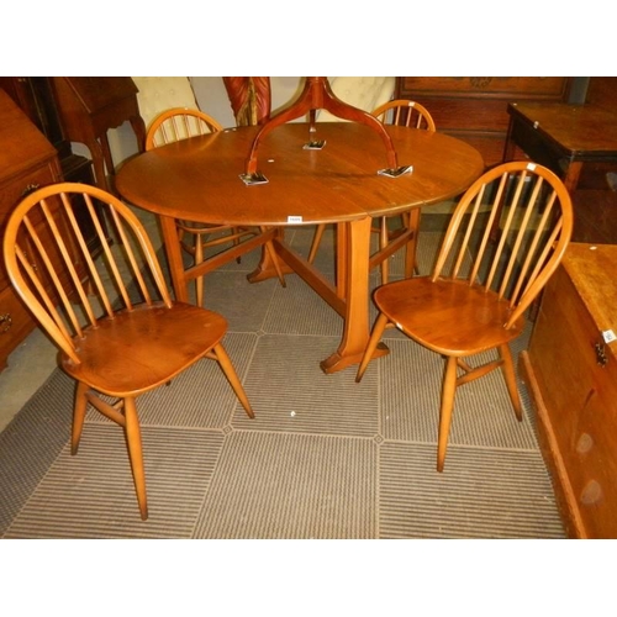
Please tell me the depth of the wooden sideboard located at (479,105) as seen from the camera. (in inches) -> 129.3
